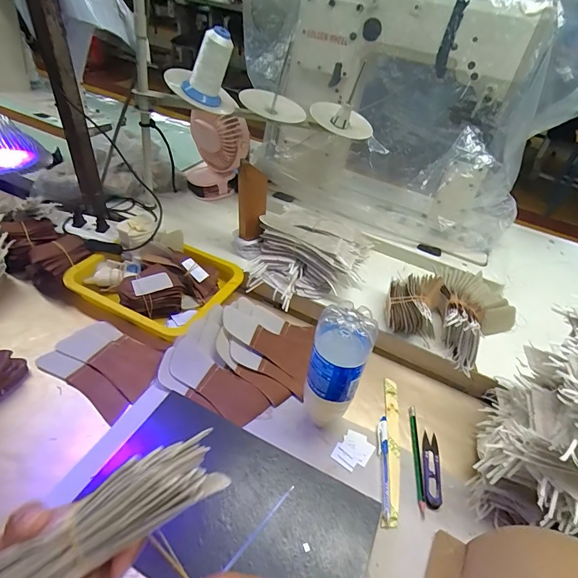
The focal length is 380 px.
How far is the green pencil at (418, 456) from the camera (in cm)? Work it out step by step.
Edge pixels: (411, 407), (423, 519)
Physical size across the view: about 15.0 cm
Size in the image = sqrt((423 - 411)^2 + (519 - 407)^2) = 113 px
Depth = focal length * physical size / size in the image = 380 * 15.0 / 113 = 50.4 cm
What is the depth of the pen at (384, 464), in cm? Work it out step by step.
Edge pixels: (381, 417), (386, 525)
Physical size across the view: about 13.9 cm
Size in the image = sqrt((386 - 381)^2 + (525 - 417)^2) = 108 px
Depth = focal length * physical size / size in the image = 380 * 13.9 / 108 = 48.9 cm
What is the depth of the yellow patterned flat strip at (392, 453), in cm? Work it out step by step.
Edge pixels: (392, 380), (391, 528)
Physical size across the view: about 19.9 cm
Size in the image = sqrt((392 - 391)^2 + (528 - 380)^2) = 148 px
Depth = focal length * physical size / size in the image = 380 * 19.9 / 148 = 51.1 cm
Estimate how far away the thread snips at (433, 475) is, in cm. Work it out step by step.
Edge pixels: (425, 430), (429, 509)
Physical size across the view: about 10.2 cm
Size in the image = sqrt((429 - 425)^2 + (509 - 430)^2) = 79 px
Depth = focal length * physical size / size in the image = 380 * 10.2 / 79 = 49.1 cm
